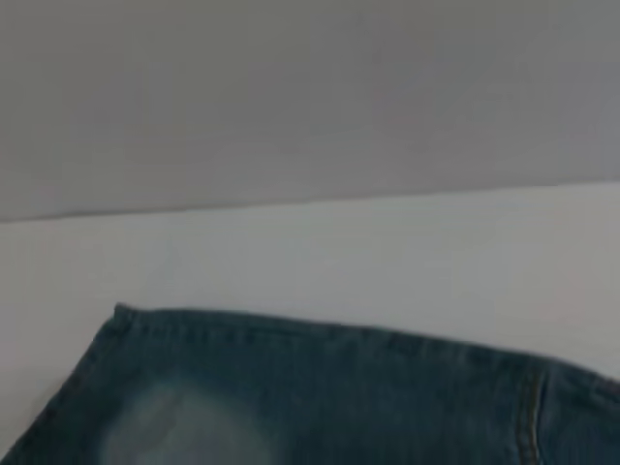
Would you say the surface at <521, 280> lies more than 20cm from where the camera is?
yes
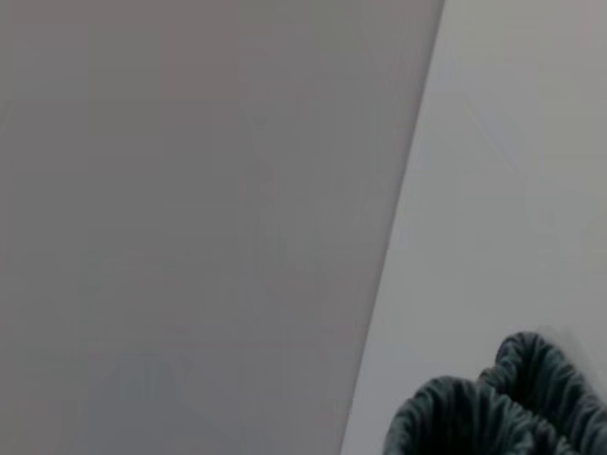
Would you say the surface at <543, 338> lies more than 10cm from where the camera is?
yes
